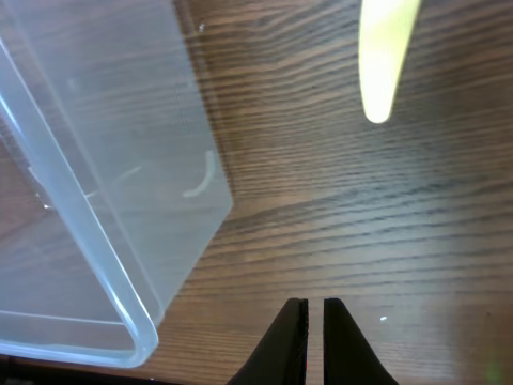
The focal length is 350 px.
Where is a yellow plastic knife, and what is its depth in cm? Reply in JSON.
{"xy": [382, 41], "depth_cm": 14.5}
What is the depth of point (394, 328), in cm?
22.9
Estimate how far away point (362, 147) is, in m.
0.172
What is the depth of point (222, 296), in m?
0.261
